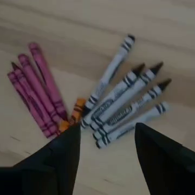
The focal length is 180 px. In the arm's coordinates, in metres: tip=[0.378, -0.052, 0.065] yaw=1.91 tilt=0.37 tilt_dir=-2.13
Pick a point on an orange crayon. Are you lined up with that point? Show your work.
Orange crayon: pixel (79, 107)
Going straight down, the gripper lands at: (119, 112)
Error right in the picture ~ -0.040 m
Error up in the picture ~ 0.004 m
Picture right, in the arm's axes = (cos(yaw), sin(yaw)) = (cos(1.91), sin(1.91)) = (-0.333, 0.943)
Picture up, in the arm's axes = (-sin(yaw), cos(yaw)) = (-0.943, -0.333)
Move = error right * picture right + error up * picture up = -0.040 * (-0.333, 0.943) + 0.004 * (-0.943, -0.333) = (0.010, -0.039) m
New position = tip + move = (0.378, -0.052) + (0.010, -0.039) = (0.388, -0.091) m
Length of the move = sqrt(0.010**2 + (-0.039)**2) = 0.040 m
Lined up (within 0.02 m)? 0.040 >= 0.02, so no
